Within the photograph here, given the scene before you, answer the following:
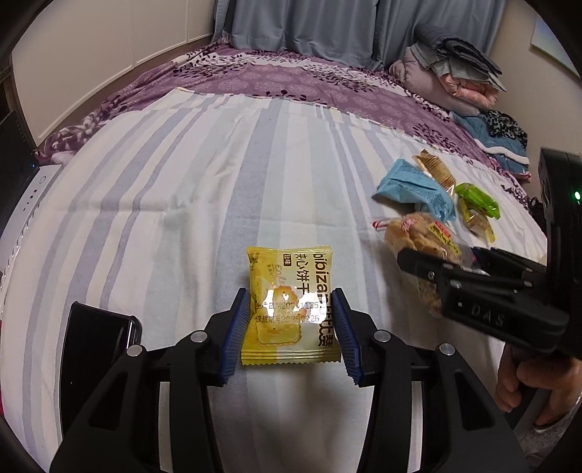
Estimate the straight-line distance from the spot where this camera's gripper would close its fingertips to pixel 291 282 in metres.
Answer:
0.014

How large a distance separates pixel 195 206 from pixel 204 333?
0.455ft

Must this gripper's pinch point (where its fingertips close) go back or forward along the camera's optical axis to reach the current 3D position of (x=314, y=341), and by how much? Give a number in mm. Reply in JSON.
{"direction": "back", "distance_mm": 22}

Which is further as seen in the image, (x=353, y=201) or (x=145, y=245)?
(x=353, y=201)

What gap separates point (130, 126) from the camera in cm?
28.4

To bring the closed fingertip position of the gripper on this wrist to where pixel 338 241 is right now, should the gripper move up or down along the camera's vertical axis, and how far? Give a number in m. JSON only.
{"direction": "up", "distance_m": 0.033}

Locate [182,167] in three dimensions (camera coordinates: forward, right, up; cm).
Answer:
(22.7, -12.2, 8.1)

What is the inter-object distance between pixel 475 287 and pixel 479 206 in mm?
239

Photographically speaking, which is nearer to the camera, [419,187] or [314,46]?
[419,187]

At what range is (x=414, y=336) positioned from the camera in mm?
153

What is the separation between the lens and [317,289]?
12.1 centimetres

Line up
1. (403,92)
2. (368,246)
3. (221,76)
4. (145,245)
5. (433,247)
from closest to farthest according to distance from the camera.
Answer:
(433,247)
(145,245)
(368,246)
(221,76)
(403,92)

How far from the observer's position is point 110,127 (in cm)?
27.5

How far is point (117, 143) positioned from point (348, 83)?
894 mm

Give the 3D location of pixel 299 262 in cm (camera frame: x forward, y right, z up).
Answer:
(12.9, 0.6, -1.3)

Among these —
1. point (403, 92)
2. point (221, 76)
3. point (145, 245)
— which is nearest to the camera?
point (145, 245)

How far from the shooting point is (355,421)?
0.363 feet

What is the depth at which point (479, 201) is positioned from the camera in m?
0.228

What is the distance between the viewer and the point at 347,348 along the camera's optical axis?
0.079m

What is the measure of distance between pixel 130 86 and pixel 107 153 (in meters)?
0.487

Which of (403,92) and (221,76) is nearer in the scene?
(221,76)

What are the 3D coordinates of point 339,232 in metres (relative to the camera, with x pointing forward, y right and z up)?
(0.202, 0.046, 0.006)

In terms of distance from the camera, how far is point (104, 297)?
132mm

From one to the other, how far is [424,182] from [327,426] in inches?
9.98

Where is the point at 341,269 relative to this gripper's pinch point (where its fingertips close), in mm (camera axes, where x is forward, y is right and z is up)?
(50, 44, 10)

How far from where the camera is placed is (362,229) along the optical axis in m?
0.207

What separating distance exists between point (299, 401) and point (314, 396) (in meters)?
0.011
